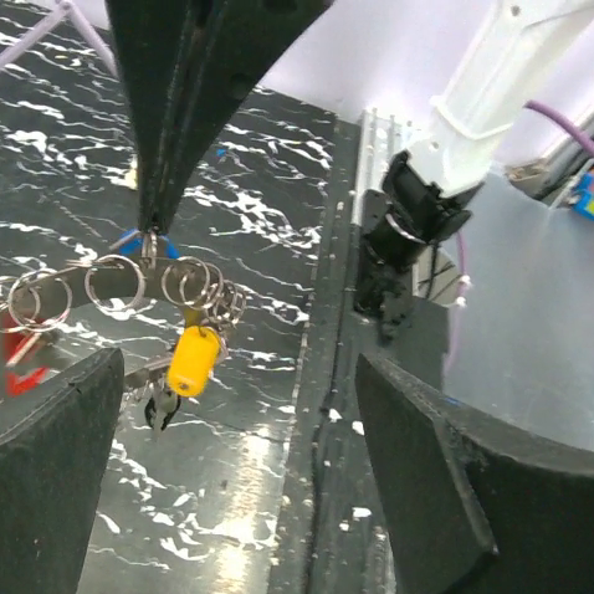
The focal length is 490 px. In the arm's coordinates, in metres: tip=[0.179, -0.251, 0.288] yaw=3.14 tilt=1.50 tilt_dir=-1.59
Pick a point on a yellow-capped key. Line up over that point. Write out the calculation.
Yellow-capped key: at (196, 351)
Going straight down, the gripper lands at: (153, 531)
Gap right in the image ≈ -0.002 m
Gap up in the image ≈ 0.052 m
Image right, in the arm's axes = (cos(yaw), sin(yaw)) = (cos(3.14), sin(3.14)) = (-1.000, 0.002)
Image up, in the arm's axes = (-sin(yaw), cos(yaw)) = (-0.002, -1.000)
Move = gap right × image right + gap up × image up = -0.002 × (-1.000, 0.002) + 0.052 × (-0.002, -1.000) = (0.002, -0.052) m
Goal = tip + move = (0.179, -0.251) + (0.002, -0.052) = (0.181, -0.303) m
Length of the move = √(0.002² + (-0.052)²) = 0.052 m
Lined up to begin with (within 0.02 m)? 0.052 ≥ 0.02, so no
